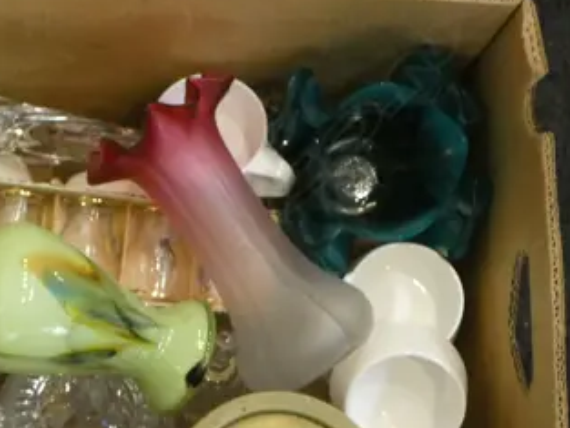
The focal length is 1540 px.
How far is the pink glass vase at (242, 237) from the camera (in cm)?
95.3
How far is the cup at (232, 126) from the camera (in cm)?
110.8
